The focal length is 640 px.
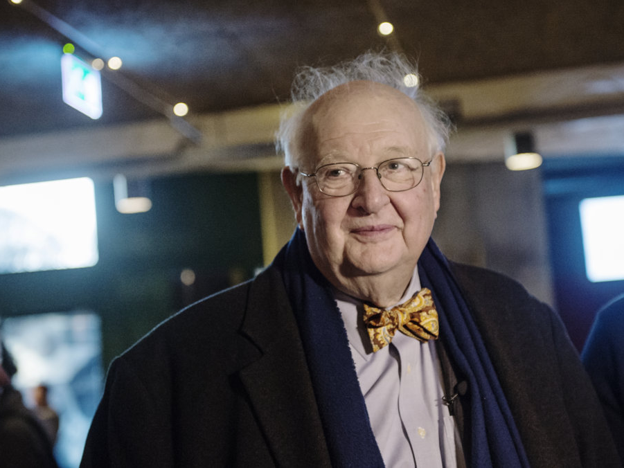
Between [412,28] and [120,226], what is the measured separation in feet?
17.8

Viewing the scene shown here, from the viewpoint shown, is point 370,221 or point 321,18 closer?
point 370,221

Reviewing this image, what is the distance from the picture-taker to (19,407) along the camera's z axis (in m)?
1.87

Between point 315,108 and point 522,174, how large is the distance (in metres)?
6.58

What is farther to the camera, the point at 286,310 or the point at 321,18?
the point at 321,18

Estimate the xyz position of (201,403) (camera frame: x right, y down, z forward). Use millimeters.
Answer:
(-262, 401, 1526)

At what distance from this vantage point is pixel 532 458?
1.56 m

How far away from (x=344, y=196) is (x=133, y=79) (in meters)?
2.93

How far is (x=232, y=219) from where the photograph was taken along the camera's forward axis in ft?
25.9

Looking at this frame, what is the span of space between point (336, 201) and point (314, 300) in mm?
264

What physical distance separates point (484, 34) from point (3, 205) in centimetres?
361

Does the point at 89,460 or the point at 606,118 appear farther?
the point at 606,118

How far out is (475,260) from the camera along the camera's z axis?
24.0 ft

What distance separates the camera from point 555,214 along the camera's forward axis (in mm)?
9299

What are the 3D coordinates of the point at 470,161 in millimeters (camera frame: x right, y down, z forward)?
(1862, -850, 7559)

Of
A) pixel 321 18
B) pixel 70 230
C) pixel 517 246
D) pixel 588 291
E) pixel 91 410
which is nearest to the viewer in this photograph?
pixel 321 18

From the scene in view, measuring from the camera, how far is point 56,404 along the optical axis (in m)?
2.90

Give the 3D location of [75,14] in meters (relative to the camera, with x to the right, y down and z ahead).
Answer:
(-1.09, -1.01, 2.96)

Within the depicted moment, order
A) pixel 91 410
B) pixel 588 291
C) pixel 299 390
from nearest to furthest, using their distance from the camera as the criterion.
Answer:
pixel 299 390 → pixel 91 410 → pixel 588 291

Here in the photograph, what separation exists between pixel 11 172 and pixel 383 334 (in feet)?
3.45

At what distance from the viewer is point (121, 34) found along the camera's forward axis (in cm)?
348

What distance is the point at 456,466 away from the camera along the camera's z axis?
153 centimetres

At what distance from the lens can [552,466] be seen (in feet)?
5.09
